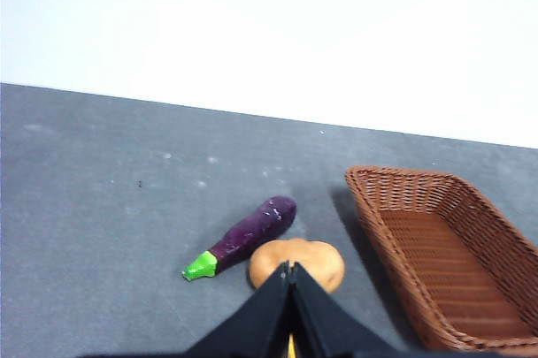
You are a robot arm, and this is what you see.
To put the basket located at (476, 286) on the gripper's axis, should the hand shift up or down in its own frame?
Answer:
down
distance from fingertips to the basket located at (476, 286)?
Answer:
0.418 metres
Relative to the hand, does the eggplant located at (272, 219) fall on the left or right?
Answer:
left
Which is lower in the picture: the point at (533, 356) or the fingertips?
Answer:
the point at (533, 356)
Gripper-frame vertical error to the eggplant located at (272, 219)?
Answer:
down: 0.115 metres
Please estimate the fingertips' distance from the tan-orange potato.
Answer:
0.258 metres
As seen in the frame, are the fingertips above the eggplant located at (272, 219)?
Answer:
no
